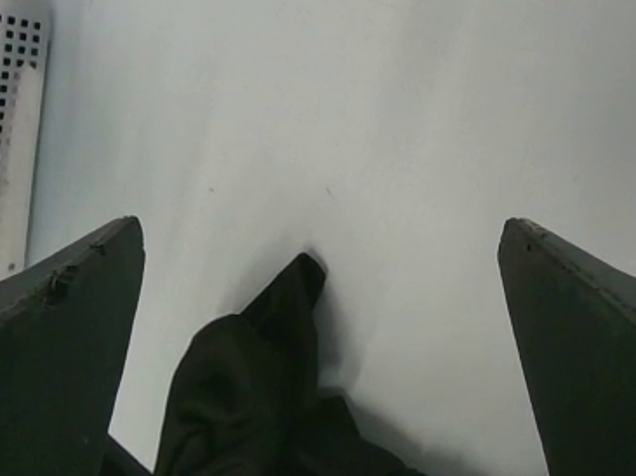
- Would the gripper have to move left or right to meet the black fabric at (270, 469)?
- Left for the black fabric at (270, 469).
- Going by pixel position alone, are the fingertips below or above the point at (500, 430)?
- In the camera image, the fingertips are above the point at (500, 430).
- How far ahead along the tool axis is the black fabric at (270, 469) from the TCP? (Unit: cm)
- Approximately 1.6 centimetres.
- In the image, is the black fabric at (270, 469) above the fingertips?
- No.
